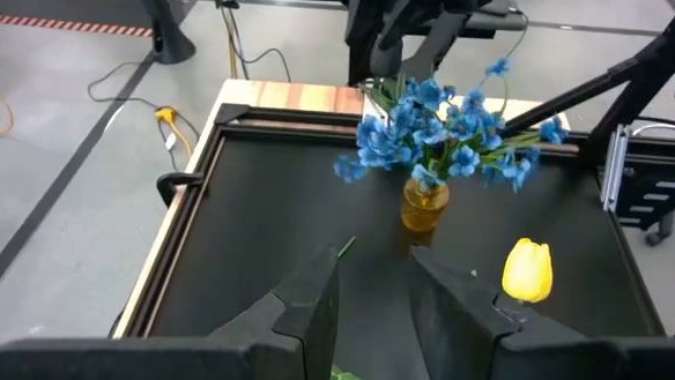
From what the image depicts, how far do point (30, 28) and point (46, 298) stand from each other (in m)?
2.123

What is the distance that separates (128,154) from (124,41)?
1.073 metres

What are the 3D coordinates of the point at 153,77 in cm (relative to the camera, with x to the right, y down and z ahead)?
(-110.6, -67.2, 225.4)

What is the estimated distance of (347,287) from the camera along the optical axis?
1.873 ft

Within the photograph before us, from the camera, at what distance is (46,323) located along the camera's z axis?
1.379 m

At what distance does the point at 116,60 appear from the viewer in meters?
2.356

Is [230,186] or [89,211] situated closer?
[230,186]

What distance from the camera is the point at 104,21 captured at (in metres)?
2.625

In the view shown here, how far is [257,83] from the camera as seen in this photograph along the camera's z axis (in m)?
0.856

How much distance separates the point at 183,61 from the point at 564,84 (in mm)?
2362

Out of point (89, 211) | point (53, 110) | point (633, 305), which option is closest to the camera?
point (633, 305)

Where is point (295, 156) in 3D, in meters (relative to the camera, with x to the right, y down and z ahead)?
(-0.082, -0.065, 0.733)

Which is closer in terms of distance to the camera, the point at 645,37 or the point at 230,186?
the point at 230,186

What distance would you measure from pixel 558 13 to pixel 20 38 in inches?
148.58

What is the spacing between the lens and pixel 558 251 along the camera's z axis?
612mm

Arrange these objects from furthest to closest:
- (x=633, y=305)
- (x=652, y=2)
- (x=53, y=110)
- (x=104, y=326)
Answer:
(x=652, y=2), (x=53, y=110), (x=104, y=326), (x=633, y=305)

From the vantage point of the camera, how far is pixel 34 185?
176.9 cm

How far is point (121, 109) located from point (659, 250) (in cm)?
273.1

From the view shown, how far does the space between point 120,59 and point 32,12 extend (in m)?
0.966

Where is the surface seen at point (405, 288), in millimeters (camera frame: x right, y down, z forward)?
(104, 151, 570)

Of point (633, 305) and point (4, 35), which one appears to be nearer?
point (633, 305)

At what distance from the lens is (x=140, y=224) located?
163.4cm

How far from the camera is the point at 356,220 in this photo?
25.41 inches
